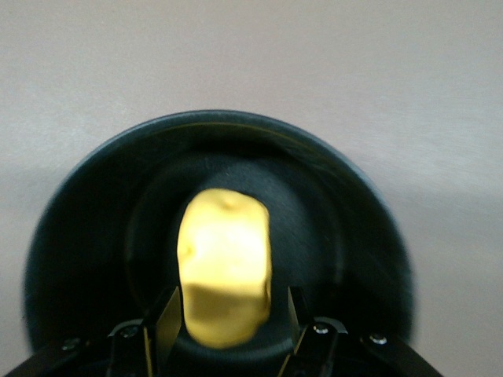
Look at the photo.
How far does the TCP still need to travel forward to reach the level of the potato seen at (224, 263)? About 0.5 centimeters
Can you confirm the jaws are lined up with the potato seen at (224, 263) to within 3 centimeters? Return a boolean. True
